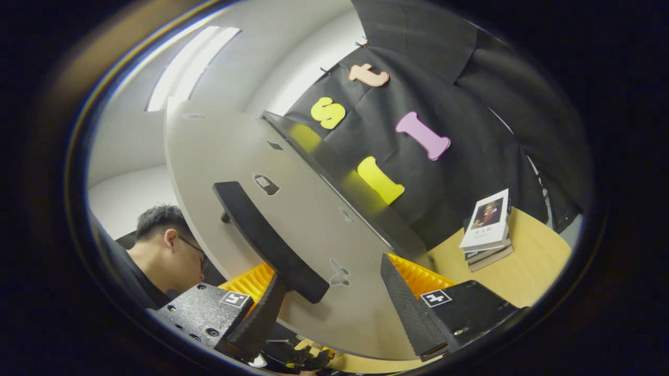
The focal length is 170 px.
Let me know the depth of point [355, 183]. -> ~51.6 centimeters.
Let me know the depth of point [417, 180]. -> ~70.3 centimeters.
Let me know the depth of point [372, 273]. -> ~24.1 centimeters.
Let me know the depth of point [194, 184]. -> ~13.3 centimeters.
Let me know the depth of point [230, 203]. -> ~11.8 centimeters.
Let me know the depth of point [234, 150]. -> ~23.6 centimeters.
